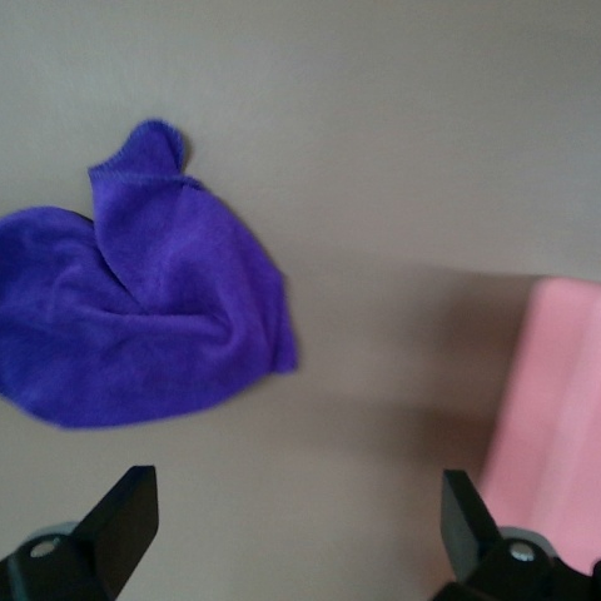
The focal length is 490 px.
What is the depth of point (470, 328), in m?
0.33
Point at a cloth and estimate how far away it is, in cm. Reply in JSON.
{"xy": [122, 314], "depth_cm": 30.8}
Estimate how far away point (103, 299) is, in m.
0.31
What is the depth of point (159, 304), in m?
0.31
